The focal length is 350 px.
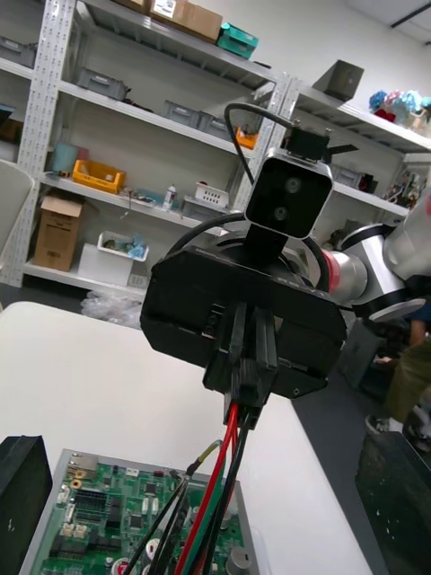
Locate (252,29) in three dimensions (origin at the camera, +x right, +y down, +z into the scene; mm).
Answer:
(305, -1948, 2638)

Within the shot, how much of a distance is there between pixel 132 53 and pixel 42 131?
91.4 cm

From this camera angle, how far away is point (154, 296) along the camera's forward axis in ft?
0.656

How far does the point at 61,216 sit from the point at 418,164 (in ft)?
9.557

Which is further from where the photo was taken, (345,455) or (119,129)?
(119,129)

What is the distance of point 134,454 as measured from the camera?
22.41 inches

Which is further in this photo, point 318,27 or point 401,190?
point 401,190

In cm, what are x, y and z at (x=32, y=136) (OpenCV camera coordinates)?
(-121.6, -101.7, 236.3)

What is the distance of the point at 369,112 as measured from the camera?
2.689 metres

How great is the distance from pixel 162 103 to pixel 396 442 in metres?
3.046

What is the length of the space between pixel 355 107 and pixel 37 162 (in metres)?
2.286

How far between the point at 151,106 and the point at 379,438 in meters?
3.037

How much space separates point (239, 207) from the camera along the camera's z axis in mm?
2706

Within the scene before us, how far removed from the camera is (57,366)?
0.716 meters

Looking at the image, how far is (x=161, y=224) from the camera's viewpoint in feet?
9.680

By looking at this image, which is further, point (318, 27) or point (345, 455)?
point (318, 27)

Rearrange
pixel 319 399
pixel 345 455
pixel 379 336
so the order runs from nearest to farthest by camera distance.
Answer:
pixel 345 455
pixel 319 399
pixel 379 336

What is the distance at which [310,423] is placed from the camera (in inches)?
84.21

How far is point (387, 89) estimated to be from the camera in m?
2.908

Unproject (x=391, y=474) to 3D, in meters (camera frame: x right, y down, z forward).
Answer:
(0.045, 0.048, 0.088)

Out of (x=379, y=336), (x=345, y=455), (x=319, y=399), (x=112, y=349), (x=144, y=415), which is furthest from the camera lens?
(x=379, y=336)

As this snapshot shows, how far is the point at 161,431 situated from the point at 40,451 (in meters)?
0.585

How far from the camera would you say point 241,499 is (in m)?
0.370
